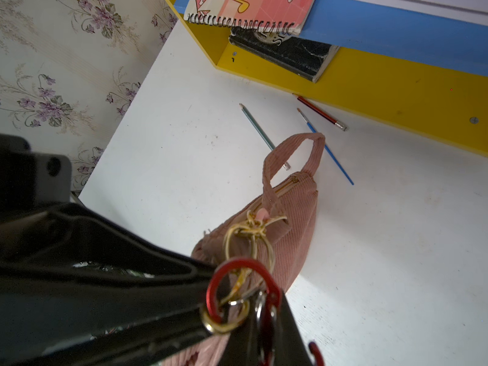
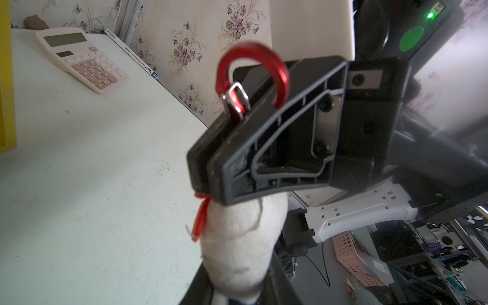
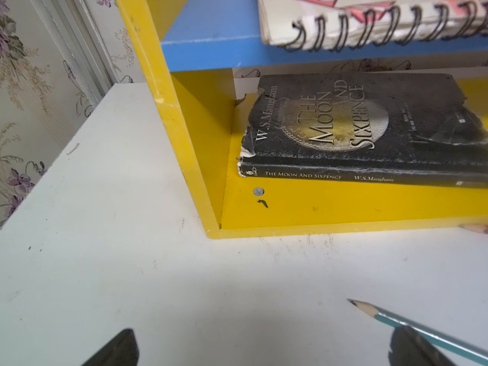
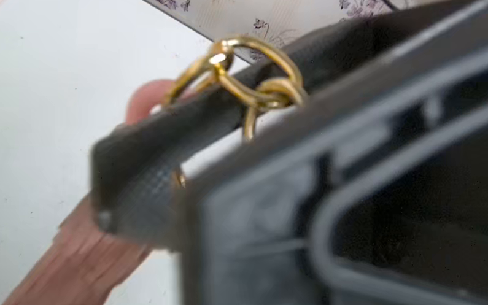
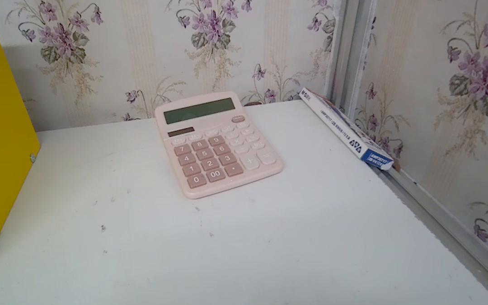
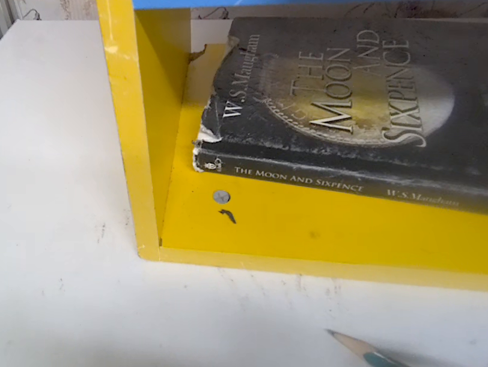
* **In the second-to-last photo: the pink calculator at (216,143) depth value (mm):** 363
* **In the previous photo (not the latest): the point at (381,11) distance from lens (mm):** 460
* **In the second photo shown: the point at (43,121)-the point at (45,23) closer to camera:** point at (43,121)
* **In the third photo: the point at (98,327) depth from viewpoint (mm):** 186
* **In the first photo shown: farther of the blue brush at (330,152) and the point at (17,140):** blue brush at (330,152)
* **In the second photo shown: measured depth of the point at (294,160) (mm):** 98
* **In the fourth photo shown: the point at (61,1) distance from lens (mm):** 563
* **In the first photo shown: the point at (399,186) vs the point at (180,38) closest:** point at (399,186)
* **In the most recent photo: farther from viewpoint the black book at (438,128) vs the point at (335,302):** black book at (438,128)
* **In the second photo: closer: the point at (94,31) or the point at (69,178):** point at (69,178)
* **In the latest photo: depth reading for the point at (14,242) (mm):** 213
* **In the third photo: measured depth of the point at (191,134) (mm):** 150
